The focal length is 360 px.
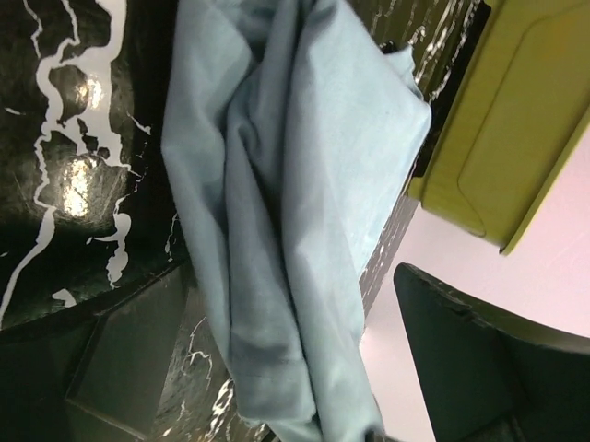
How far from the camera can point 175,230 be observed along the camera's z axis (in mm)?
151

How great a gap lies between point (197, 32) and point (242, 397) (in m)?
0.134

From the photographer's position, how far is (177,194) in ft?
0.412

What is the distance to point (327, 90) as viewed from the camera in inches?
5.48

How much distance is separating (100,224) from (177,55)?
0.196 ft

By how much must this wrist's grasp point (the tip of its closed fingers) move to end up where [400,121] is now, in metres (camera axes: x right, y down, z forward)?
(0.070, -0.087, 0.085)

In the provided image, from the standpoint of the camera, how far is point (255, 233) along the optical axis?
135 mm

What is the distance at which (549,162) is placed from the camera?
434 millimetres

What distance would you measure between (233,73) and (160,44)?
0.025m

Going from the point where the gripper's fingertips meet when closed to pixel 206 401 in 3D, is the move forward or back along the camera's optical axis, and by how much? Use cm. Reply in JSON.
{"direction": "forward", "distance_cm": 10.6}

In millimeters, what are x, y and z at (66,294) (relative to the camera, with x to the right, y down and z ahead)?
(-77, 23, 119)

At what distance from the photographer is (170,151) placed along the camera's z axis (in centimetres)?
11.8

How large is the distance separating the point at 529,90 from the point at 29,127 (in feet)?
1.671

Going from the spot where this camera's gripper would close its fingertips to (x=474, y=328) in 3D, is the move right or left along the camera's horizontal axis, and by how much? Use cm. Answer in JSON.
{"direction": "right", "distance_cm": 4.5}

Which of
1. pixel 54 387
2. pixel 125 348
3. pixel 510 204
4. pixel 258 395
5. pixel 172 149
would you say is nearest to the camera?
pixel 54 387

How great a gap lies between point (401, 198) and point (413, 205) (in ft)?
0.487

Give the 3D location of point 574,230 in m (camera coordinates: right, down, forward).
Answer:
(0.527, 0.012, 0.672)

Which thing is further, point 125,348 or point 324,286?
point 324,286

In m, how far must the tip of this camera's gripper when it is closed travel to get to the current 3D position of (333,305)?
0.027

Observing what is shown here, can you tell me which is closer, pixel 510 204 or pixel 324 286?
pixel 324 286

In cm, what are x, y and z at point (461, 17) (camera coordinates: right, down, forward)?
(18.5, -23.2, 39.9)

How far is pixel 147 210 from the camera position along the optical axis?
133 mm

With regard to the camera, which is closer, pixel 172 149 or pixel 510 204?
pixel 172 149

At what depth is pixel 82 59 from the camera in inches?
3.63

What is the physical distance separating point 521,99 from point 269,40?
434mm

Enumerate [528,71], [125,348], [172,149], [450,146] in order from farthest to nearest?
[450,146]
[528,71]
[172,149]
[125,348]

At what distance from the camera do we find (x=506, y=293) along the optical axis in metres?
0.741
